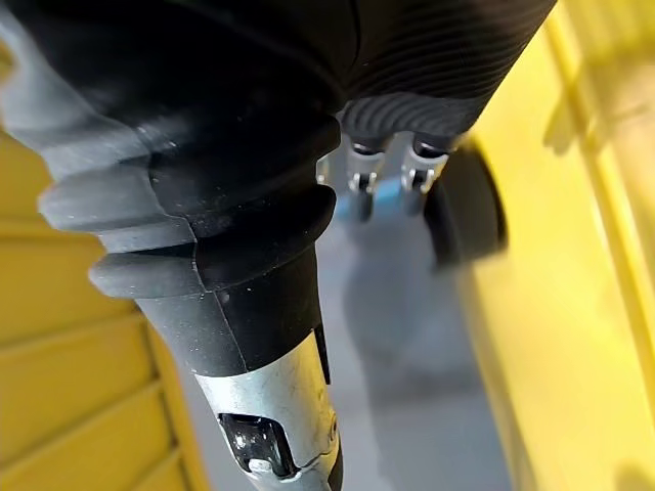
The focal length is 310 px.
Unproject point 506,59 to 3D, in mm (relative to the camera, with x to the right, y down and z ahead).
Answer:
(48, -51, 80)

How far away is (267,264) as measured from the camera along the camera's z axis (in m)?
0.064

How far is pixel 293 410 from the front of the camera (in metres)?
0.093

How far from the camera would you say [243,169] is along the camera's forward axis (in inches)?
2.12

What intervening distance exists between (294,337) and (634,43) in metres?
0.225

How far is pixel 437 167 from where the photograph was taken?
0.557 ft

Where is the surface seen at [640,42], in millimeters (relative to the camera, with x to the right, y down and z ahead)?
(164, -110, 152)

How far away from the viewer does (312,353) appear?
89 millimetres

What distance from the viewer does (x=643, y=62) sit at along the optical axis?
15.3 centimetres

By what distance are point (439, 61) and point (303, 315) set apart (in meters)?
0.072

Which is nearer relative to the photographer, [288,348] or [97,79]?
[97,79]

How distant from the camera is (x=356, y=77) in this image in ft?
0.235

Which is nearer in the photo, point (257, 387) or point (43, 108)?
point (43, 108)

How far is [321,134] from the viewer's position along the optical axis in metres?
0.062

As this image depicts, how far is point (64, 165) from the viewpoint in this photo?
0.054 m

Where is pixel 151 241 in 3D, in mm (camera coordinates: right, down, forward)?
(-33, -3, 61)

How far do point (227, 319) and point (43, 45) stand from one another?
54mm

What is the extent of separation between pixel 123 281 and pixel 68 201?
0.058ft

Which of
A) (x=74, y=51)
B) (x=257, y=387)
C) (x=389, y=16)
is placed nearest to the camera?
(x=74, y=51)

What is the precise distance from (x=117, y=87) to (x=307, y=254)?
0.157ft

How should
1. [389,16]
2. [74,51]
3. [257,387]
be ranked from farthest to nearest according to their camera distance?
[257,387]
[389,16]
[74,51]

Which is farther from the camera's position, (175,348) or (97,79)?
(175,348)
